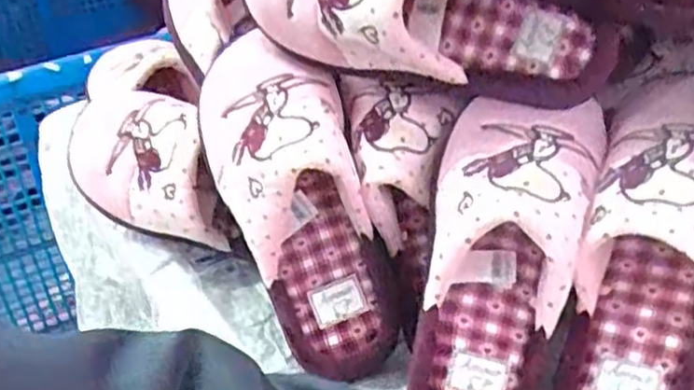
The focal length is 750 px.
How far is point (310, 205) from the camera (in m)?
0.453
